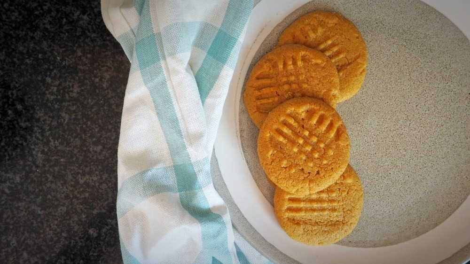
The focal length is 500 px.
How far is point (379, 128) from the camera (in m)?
0.35
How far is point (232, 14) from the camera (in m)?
0.32
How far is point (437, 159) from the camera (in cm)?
35.5
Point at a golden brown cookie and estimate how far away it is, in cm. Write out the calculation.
Position in the image: (303, 146)
Endpoints: (301, 195), (305, 97)
Span in the image = √((305 - 301)² + (195 - 97)²) = 98 px
Actual span ≈ 6.4 cm
Depth = focal length × actual span / span in the image = 500 × 6.4 / 98 = 32.7 cm
